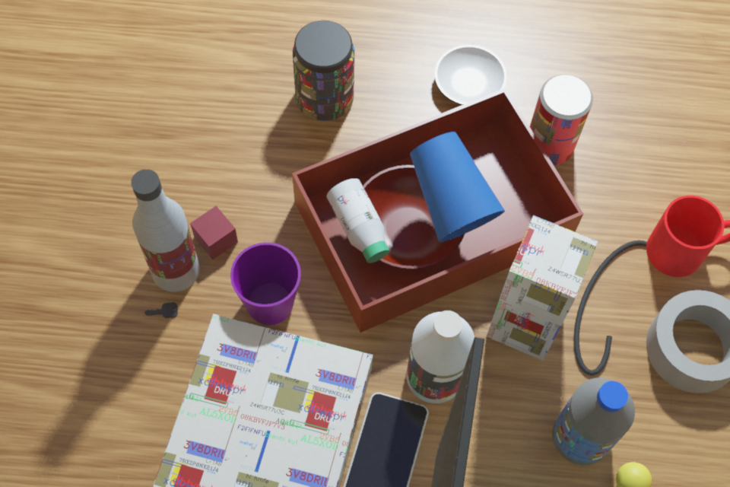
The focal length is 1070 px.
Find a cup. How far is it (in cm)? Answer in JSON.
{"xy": [266, 281], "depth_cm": 132.5}
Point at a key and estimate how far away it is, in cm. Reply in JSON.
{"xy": [165, 310], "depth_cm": 131.1}
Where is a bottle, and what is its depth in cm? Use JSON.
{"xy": [163, 234], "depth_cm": 119.2}
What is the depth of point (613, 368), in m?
1.294
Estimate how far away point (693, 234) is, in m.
1.369
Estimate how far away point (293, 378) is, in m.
1.224
